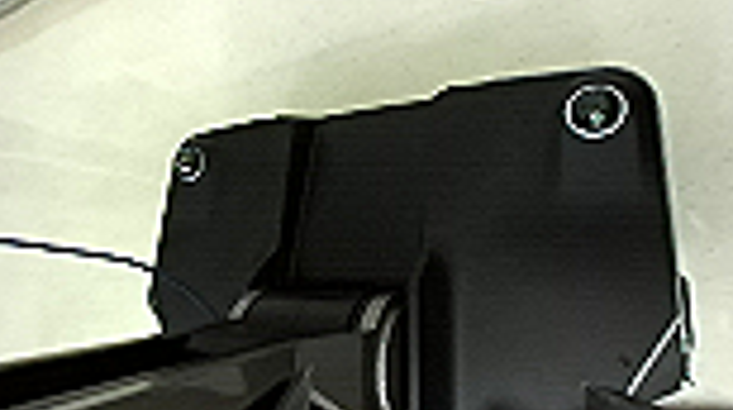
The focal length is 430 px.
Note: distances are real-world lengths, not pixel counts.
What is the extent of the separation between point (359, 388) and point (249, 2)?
38.52 inches

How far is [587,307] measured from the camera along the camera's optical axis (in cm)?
39.8

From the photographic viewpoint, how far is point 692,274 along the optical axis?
586 mm

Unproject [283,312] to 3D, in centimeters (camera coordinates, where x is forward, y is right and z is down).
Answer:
(42.0, -8.0, 10.4)

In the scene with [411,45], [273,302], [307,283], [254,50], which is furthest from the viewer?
[254,50]

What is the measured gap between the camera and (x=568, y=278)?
16.10 inches

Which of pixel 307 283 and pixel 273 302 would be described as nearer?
pixel 273 302

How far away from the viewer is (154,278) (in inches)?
25.58

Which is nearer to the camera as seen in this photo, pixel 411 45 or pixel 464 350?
pixel 464 350

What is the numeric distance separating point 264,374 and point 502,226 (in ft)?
0.892

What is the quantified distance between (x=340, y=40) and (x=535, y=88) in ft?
1.885

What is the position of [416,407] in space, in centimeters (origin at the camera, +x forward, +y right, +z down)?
(40.7, 4.7, 19.2)

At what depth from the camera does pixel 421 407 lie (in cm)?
42.1

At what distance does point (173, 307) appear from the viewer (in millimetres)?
622

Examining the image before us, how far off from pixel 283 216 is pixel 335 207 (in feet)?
0.226

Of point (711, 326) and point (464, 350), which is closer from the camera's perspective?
point (464, 350)

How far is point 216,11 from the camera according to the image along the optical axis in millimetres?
1097

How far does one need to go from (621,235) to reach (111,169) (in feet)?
4.067

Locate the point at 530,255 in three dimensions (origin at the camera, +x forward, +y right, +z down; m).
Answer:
(0.423, 0.163, 0.050)

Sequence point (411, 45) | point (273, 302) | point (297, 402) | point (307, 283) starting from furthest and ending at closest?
1. point (411, 45)
2. point (307, 283)
3. point (273, 302)
4. point (297, 402)

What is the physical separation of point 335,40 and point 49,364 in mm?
807

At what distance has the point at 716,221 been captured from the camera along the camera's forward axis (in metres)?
0.584

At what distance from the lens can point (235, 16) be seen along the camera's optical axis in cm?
106.3
